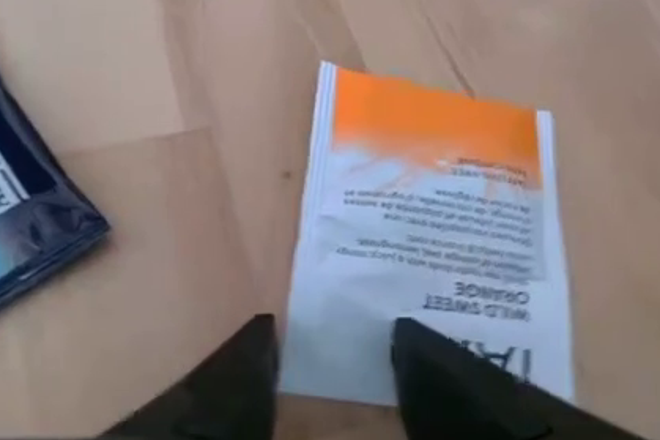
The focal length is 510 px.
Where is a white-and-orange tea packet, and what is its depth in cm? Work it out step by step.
Position in the image: (430, 248)
Edges: (301, 227), (564, 260)
Apparent size = √((564 - 301)² + (260 - 227)²) = 265 px
Physical size ≈ 5.3 cm
Distance = focal length · physical size / apparent size = 510 · 5.3 / 265 = 10.2 cm
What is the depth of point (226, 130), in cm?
10.1
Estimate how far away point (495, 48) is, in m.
0.119
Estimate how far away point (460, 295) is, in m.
0.097
